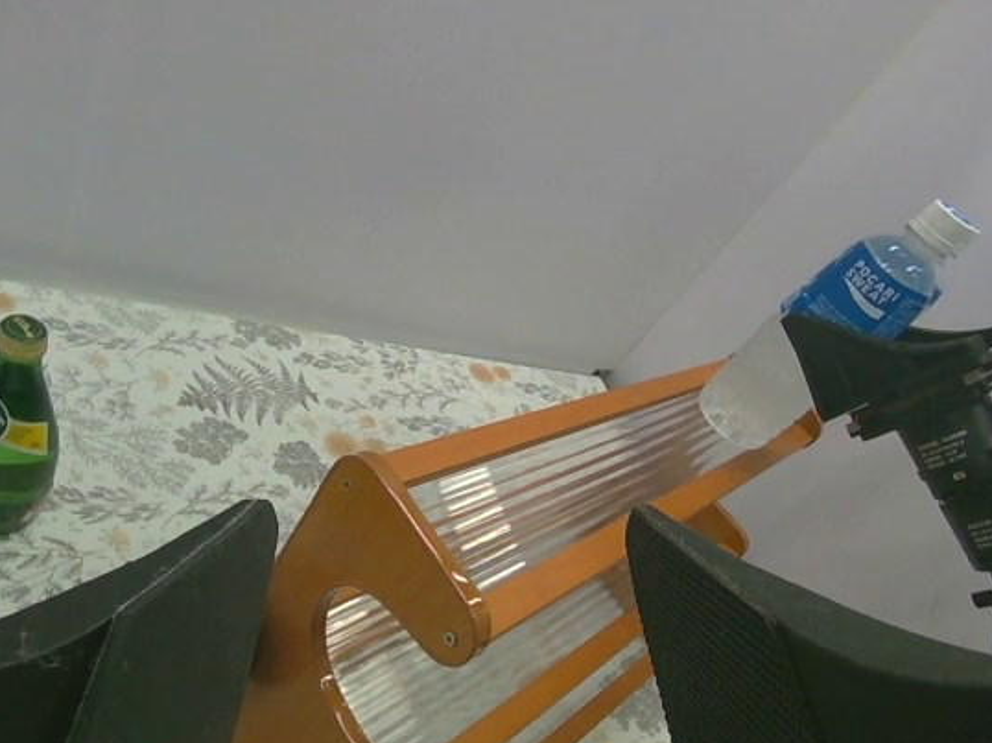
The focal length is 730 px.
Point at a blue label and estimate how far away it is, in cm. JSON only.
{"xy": [854, 295], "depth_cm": 47.9}
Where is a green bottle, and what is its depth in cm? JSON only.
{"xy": [0, 454], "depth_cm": 47.2}
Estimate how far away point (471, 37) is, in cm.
70.1
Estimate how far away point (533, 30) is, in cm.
71.6
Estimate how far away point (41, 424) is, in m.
0.479
